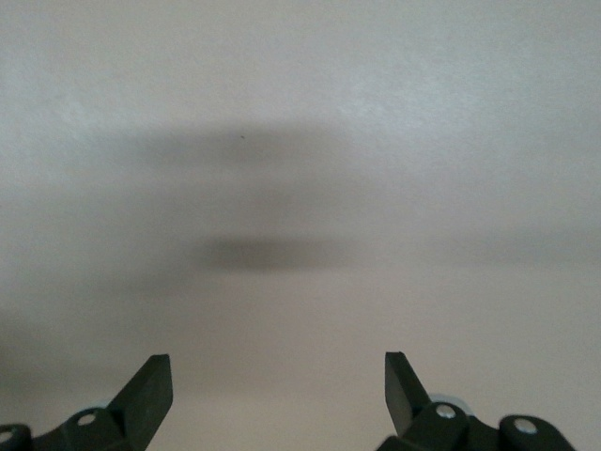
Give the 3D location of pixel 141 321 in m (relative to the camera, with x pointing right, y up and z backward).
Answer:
(-0.168, -0.099, -0.376)

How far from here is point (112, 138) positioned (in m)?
0.326

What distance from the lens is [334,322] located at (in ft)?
1.181

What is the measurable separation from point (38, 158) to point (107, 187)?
70mm

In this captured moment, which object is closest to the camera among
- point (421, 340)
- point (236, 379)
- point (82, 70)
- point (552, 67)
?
point (552, 67)

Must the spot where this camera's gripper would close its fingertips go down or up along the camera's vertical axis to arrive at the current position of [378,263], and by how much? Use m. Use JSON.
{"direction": "up", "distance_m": 0.026}

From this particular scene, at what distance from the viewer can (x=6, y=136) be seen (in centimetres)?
33.2

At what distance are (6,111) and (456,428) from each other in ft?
1.369

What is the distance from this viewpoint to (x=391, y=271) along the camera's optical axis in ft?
1.119

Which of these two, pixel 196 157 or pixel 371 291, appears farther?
pixel 371 291

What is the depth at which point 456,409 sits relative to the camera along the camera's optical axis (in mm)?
104

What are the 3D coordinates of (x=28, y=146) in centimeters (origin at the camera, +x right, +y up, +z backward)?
(-25.4, 7.5, -33.3)

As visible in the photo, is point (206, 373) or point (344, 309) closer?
point (344, 309)

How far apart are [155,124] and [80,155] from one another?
8.0cm

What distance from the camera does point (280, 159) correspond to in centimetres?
32.0

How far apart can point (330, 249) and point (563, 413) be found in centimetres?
29.7

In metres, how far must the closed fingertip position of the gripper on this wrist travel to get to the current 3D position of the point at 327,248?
0.183

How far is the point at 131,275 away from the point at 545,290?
39.7cm

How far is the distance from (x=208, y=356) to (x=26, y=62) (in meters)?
0.320

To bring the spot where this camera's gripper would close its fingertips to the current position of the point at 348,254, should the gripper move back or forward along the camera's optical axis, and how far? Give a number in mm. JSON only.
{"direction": "forward", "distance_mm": 176}

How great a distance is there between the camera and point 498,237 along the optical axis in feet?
1.064

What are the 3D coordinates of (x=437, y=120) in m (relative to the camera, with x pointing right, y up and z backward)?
(0.112, 0.088, -0.301)

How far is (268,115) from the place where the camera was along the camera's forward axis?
31.0 cm

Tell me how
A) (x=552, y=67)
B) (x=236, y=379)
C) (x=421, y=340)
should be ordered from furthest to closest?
(x=236, y=379), (x=421, y=340), (x=552, y=67)

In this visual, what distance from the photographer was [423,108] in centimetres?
30.0

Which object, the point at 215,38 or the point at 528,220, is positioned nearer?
the point at 215,38

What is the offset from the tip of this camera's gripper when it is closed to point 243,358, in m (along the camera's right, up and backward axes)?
(-0.051, -0.078, -0.215)
